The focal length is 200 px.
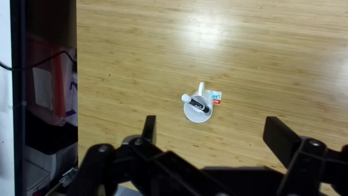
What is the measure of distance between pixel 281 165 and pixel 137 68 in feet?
1.66

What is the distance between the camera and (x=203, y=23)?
0.53m

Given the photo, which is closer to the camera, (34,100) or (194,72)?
(194,72)

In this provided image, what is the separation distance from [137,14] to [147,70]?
158mm

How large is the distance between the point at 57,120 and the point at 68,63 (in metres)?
0.31

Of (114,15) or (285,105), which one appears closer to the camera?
(285,105)

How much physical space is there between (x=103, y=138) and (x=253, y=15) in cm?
61.5

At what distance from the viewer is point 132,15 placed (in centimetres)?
57.4

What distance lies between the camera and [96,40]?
0.63m

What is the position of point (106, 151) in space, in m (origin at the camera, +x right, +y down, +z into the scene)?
(-0.036, 0.027, 0.105)

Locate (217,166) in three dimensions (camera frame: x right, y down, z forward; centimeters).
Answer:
(13.7, 21.0, 62.7)

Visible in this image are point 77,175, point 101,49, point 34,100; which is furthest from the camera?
point 34,100

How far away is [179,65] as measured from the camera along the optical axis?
57.4 cm

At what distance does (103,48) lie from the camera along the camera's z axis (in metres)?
0.63

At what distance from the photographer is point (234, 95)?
0.56 meters

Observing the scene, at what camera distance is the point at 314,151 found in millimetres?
108

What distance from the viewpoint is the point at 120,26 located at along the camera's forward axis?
1.944ft

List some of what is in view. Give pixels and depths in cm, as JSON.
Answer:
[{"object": "tag", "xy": [216, 97], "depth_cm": 57.0}, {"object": "marker", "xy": [197, 104], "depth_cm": 50.2}]
